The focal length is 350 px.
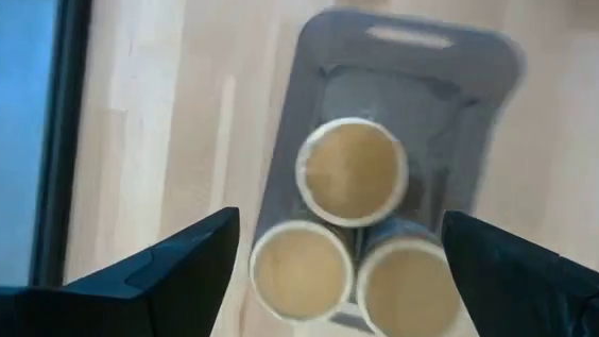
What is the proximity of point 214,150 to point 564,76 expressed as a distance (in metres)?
0.294

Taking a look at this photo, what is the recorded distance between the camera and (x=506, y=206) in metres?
0.269

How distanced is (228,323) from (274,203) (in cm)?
11.9

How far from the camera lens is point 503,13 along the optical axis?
0.266 meters

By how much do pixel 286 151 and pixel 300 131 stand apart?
2.1 cm

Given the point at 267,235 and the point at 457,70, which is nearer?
the point at 267,235

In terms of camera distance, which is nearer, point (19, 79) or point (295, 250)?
point (295, 250)

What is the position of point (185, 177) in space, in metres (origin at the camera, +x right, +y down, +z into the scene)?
(-0.105, 0.008, 0.320)

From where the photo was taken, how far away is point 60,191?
336mm

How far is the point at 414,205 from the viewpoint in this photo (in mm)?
282

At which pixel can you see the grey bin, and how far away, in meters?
[413,50], 0.246 meters

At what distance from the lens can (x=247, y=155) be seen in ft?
1.011

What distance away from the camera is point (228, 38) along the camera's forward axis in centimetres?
30.9

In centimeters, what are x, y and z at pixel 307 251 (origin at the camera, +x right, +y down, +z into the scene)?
(0.4, 4.4, 18.4)

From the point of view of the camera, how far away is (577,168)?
0.258 meters

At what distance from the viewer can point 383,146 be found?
0.179 m

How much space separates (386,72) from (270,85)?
0.100 m

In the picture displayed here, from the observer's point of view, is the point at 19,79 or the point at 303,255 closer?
the point at 303,255
